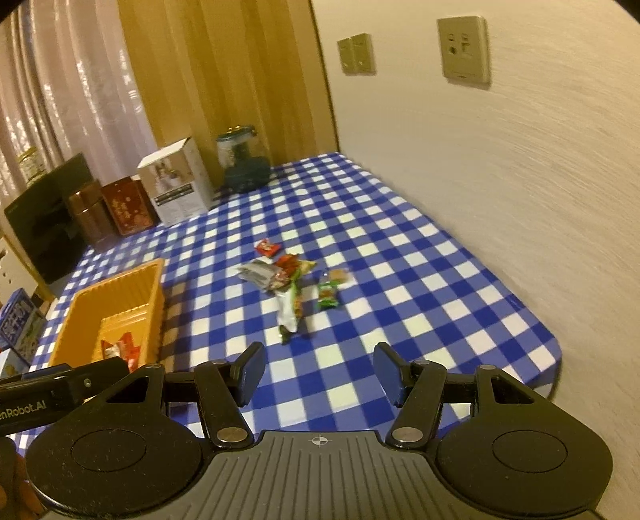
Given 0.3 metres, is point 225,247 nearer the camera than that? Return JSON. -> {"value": false}
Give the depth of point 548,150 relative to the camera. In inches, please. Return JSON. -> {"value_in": 8.3}
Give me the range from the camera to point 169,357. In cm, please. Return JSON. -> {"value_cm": 37.4}
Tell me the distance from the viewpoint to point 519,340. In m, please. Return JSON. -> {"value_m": 0.284}
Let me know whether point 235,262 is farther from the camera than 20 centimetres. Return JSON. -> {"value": true}
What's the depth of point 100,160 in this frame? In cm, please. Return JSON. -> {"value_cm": 129.1}
